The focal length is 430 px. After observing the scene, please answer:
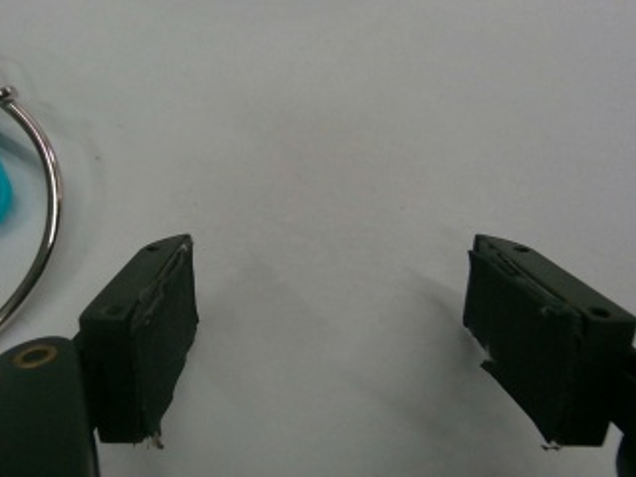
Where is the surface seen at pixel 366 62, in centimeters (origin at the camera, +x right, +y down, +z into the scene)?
(1.7, -6.2, 15.4)

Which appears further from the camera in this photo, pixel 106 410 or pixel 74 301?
pixel 74 301

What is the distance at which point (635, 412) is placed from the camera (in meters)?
0.065

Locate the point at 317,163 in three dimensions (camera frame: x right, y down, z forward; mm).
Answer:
(0, -23, 131)

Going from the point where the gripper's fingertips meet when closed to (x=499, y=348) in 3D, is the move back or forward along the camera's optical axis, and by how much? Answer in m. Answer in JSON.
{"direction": "back", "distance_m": 0.028}

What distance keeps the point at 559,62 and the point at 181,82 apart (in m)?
0.135

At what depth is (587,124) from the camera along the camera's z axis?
0.147 metres

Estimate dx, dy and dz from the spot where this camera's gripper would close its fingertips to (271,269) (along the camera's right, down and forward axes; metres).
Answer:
(-0.015, 0.000, 0.001)

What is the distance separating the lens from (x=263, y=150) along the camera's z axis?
0.434 feet

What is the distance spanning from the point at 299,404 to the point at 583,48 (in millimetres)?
164

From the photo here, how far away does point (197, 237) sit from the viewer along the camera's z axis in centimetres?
11.7

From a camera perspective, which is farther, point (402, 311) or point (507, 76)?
point (507, 76)

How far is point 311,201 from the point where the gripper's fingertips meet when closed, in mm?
23

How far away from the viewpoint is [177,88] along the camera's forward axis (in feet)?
0.466

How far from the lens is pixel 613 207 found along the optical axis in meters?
0.132

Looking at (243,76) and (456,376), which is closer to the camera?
(456,376)

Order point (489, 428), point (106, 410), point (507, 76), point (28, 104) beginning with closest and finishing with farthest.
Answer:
point (106, 410) < point (489, 428) < point (28, 104) < point (507, 76)

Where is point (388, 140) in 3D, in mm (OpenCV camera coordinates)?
(22, -31, 137)

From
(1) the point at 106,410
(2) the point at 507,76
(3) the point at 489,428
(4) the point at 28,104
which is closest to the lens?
(1) the point at 106,410

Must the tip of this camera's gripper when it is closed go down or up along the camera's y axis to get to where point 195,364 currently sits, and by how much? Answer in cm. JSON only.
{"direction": "down", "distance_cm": 2.2}

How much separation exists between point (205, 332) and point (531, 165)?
10.9 cm

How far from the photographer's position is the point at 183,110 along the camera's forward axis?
13.7cm

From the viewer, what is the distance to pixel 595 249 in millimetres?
125

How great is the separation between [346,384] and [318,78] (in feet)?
0.331

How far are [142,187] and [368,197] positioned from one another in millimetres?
66

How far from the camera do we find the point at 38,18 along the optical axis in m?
0.154

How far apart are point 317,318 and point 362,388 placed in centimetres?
2.0
